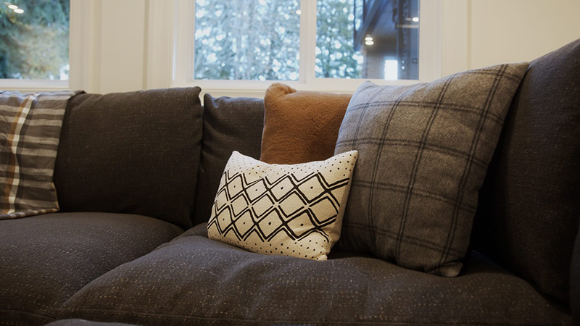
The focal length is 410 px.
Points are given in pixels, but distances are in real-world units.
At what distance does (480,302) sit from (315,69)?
1.53 meters

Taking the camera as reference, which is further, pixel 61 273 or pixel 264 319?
pixel 61 273

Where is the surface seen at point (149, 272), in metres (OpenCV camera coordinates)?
(-0.27, 0.21, 0.80)

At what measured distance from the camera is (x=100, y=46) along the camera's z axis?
200 centimetres

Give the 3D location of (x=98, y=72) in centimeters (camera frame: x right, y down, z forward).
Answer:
(-94, -45, 201)

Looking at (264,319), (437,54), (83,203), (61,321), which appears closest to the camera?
(61,321)

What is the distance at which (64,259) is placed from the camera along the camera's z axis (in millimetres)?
894

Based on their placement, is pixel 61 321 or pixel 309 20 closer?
pixel 61 321

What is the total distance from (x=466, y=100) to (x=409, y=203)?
0.25 meters

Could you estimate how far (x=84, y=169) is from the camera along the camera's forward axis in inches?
57.8

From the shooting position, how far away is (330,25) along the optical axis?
6.73ft

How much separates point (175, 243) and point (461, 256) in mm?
694

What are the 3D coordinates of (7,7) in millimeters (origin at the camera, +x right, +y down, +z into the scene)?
(-1525, -840, 2219)

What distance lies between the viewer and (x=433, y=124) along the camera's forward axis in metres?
0.88

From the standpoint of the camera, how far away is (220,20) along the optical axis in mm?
2105

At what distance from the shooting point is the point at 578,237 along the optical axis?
2.05 feet

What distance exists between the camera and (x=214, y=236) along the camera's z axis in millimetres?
1105

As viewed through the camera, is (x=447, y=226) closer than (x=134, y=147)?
Yes

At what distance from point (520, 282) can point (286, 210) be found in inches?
19.5

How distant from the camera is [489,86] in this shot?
855mm

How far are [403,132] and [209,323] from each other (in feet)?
1.85

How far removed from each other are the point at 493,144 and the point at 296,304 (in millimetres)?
505

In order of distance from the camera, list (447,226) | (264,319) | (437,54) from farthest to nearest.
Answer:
(437,54)
(447,226)
(264,319)
